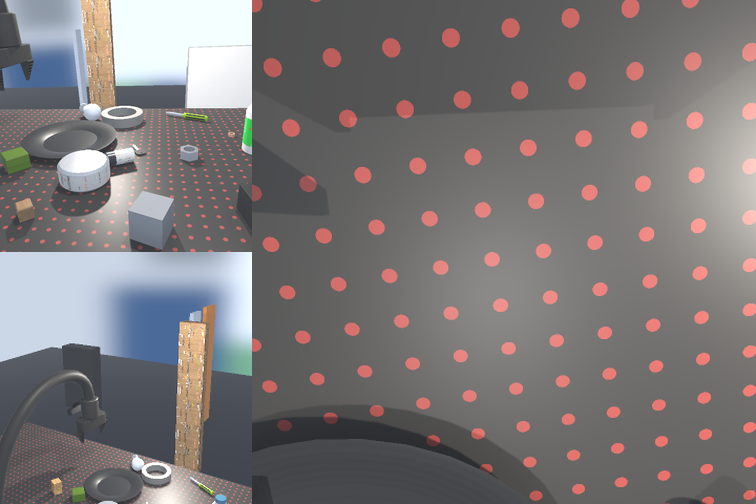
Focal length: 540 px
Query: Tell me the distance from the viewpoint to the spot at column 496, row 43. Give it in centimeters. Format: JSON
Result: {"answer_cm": 17.9}
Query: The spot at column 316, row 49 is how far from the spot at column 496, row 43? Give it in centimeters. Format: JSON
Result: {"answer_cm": 5.9}
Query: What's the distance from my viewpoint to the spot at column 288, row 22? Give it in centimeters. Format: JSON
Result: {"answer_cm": 17.5}
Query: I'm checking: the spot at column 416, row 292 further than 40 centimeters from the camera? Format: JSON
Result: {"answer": false}
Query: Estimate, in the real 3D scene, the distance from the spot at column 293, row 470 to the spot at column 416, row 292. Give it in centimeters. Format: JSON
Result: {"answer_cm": 9.2}
